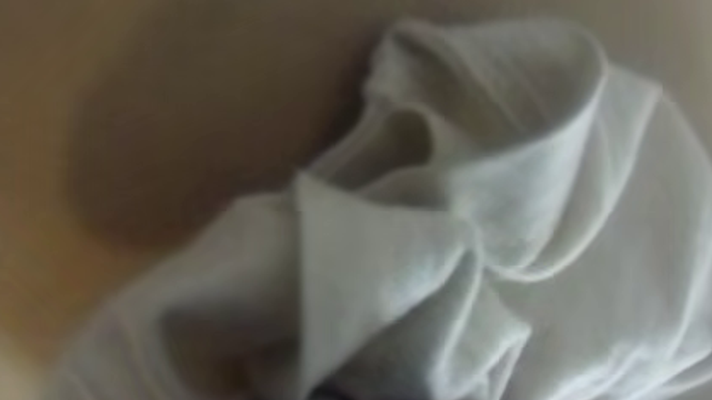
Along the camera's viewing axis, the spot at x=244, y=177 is 3.9 inches out.
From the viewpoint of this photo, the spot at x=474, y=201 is 3.7 inches away.
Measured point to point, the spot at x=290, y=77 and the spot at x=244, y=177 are 0.7 inches apart.
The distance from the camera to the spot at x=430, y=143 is 3.8 inches.
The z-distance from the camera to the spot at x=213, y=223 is 3.8 inches.
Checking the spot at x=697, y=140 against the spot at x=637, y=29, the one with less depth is the spot at x=637, y=29.
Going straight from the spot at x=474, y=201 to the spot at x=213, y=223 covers 1.7 inches.
